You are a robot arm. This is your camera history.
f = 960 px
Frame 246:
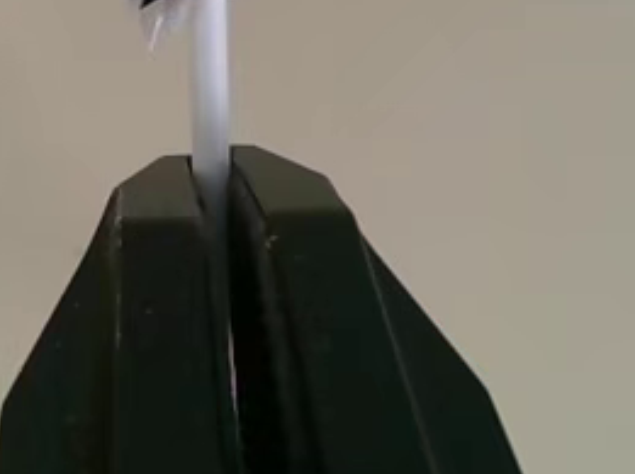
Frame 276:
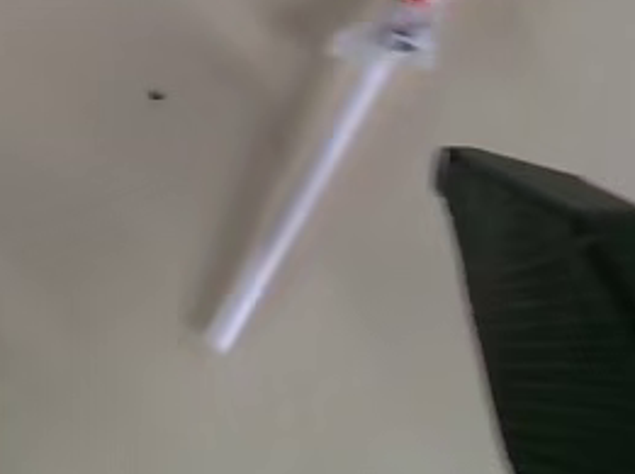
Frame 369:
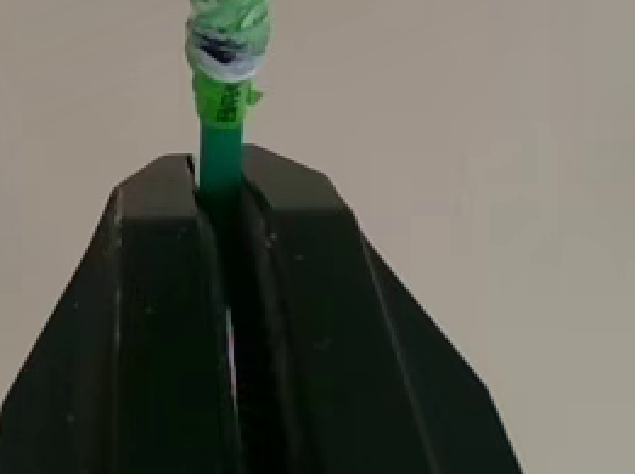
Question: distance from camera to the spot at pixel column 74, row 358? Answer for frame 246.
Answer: I'd say 6.8 cm.

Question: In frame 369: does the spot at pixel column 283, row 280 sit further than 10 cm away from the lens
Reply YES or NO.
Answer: NO

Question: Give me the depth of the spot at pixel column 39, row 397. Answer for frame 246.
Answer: The depth is 6.5 cm.

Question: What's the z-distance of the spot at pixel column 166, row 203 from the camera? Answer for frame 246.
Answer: 8.0 cm from the camera.

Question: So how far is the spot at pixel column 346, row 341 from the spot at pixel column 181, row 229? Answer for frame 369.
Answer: They're about 1.6 cm apart.

